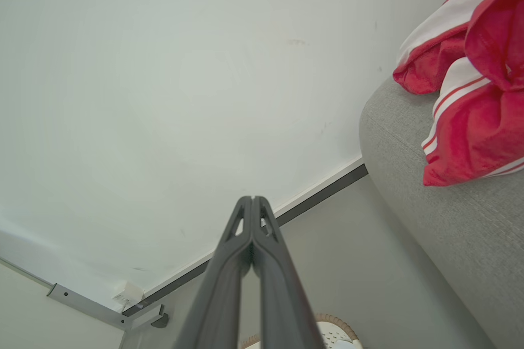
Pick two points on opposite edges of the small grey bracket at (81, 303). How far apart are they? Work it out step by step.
True span ≈ 30.5 cm
Edge pixels: (51, 289), (131, 327)
Span in the image = √((131 − 51)² + (327 − 289)²) = 89 px
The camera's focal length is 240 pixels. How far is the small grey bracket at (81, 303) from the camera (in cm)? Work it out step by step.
Distance from the camera = focal length × true span ÷ span in the image = 240 × 30.5 ÷ 89 = 82.2 cm
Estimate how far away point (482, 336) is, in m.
0.359
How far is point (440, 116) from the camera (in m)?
0.201
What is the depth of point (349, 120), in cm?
64.8
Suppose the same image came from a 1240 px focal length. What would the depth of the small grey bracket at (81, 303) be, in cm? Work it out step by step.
Distance from the camera = focal length × true span ÷ span in the image = 1240 × 30.5 ÷ 89 = 424.9 cm
